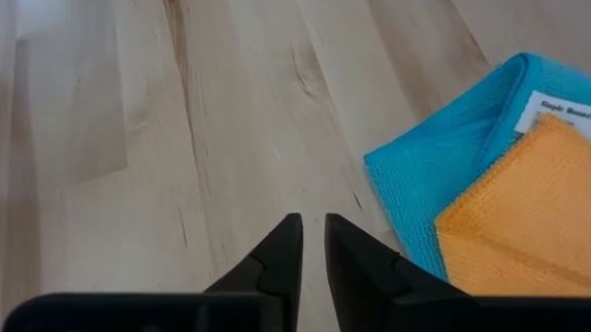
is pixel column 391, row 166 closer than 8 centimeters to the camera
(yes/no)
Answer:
No.
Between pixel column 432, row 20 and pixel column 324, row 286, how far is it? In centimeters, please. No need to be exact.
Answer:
17 centimeters.
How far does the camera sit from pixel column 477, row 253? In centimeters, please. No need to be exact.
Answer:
14 centimeters.
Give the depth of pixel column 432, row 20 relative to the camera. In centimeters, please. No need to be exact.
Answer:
21 centimeters.
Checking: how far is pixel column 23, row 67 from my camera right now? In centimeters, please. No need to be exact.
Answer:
26 centimeters.
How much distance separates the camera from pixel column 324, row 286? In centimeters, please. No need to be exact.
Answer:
17 centimeters.
